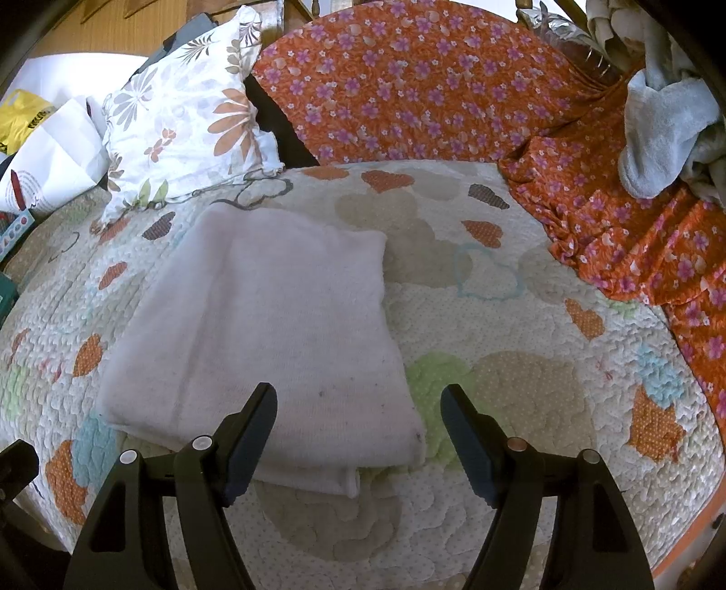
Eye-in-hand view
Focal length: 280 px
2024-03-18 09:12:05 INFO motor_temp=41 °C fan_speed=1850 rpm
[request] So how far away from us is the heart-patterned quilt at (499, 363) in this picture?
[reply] ~20.7 cm
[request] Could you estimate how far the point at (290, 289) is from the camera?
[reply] ~20.4 cm
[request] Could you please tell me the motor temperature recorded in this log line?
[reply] The recorded motor temperature is 41 °C.
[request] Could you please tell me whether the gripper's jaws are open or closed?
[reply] Open
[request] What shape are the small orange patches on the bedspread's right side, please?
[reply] Heart-shaped
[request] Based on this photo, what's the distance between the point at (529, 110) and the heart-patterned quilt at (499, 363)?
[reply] ~54.3 cm
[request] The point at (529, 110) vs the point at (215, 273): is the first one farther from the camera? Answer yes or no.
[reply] Yes
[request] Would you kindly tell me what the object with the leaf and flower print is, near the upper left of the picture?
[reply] A pillow
